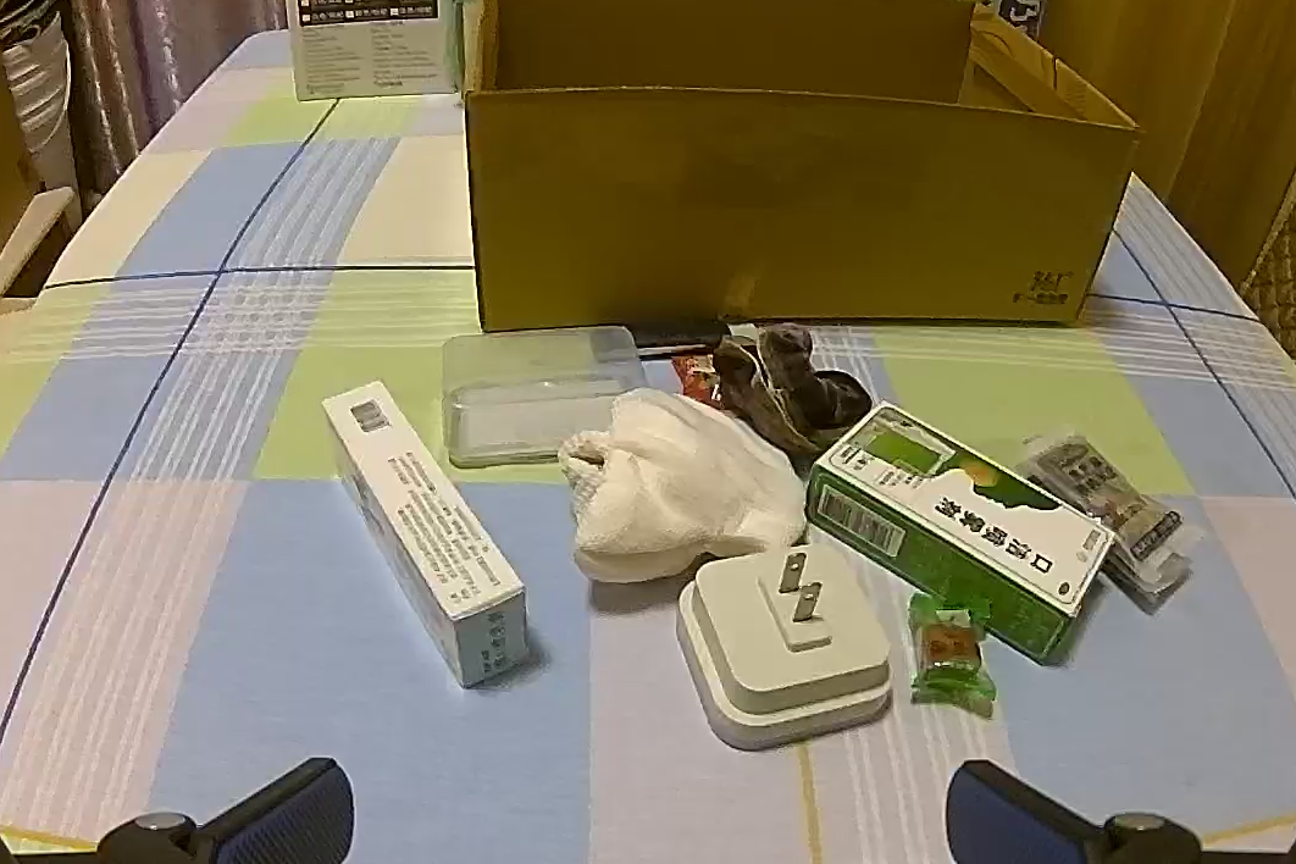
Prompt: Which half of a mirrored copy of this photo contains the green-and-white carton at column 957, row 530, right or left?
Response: left

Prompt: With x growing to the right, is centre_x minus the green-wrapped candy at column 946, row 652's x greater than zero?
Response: no

